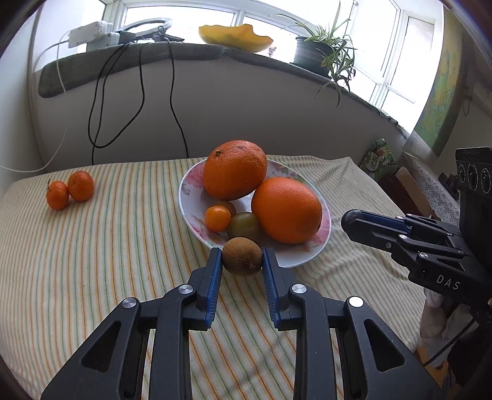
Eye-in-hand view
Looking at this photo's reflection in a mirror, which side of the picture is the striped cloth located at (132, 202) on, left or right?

right

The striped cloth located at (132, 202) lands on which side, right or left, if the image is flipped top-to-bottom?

left

